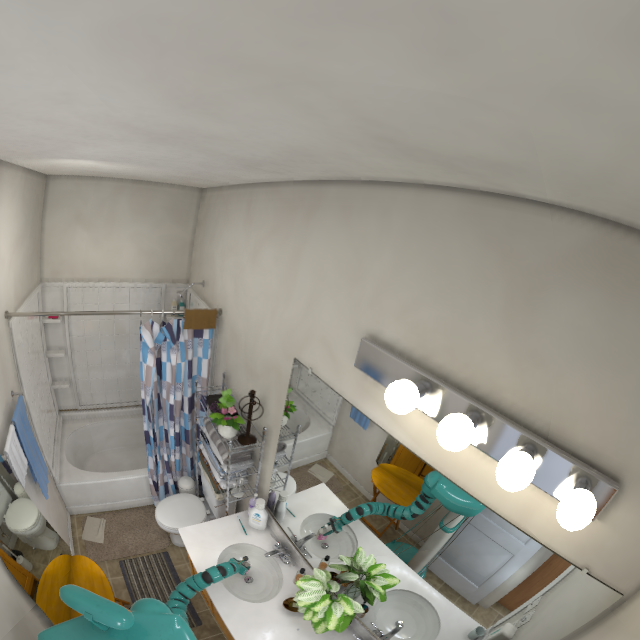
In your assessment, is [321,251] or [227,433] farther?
[227,433]

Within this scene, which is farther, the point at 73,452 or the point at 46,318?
the point at 73,452

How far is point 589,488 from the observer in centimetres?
40.5

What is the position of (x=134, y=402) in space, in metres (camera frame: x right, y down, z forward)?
(-2.032, 0.904, 2.823)

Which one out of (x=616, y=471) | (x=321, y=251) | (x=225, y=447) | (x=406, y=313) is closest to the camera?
(x=616, y=471)

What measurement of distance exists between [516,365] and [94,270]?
302.2 centimetres

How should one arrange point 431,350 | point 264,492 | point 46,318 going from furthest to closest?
point 46,318
point 264,492
point 431,350

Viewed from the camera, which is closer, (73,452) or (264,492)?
(264,492)

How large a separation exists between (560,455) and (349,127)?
32.29 inches

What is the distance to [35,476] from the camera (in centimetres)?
109.1

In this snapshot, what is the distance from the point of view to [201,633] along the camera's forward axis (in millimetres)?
1219

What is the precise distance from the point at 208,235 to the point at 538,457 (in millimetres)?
2525

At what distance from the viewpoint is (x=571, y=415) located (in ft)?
1.614

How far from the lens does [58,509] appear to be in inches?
57.75

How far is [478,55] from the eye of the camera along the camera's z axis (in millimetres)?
178

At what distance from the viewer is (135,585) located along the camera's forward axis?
1.395 metres

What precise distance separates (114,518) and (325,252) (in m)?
2.896

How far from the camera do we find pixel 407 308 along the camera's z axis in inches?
34.20

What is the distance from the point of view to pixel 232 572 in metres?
1.096

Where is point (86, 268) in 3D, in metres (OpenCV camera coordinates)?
(-2.101, -0.463, 2.150)

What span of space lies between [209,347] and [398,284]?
160.0cm

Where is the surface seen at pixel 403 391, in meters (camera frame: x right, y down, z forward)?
(0.206, 0.176, 0.718)

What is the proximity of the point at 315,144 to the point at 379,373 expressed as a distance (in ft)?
2.224
